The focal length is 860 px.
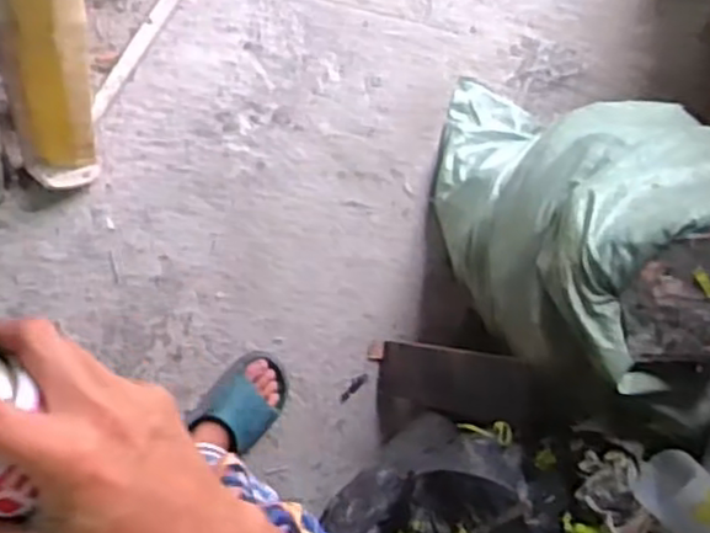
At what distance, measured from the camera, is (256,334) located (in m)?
1.497

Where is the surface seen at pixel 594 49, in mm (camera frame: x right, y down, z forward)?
(431, -390, 1591)

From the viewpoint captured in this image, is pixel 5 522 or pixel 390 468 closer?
pixel 5 522

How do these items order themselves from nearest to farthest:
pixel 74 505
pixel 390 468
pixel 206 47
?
pixel 74 505, pixel 390 468, pixel 206 47

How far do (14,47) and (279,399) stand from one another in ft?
2.347

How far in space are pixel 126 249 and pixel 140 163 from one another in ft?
0.488

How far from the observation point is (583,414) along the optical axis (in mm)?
1172

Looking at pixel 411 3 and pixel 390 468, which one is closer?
pixel 390 468

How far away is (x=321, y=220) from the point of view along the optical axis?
152.0 cm

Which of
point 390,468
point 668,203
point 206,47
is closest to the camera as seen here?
point 668,203

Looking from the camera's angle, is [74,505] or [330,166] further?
[330,166]

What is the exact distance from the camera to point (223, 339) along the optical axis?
1.486 metres

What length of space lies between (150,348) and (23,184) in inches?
13.60

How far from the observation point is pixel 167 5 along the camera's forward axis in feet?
4.703

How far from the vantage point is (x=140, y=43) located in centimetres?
142.6

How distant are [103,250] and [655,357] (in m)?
0.882

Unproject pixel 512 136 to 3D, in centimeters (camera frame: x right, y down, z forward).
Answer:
(28.1, -23.4, 157.0)

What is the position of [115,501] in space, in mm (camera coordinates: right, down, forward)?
(-96, 94, 333)

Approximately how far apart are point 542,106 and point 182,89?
0.645 metres

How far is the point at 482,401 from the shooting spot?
130.8 centimetres

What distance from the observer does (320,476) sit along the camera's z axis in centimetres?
153.7

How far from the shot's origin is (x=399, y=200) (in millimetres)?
1537

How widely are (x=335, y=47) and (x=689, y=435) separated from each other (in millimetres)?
849
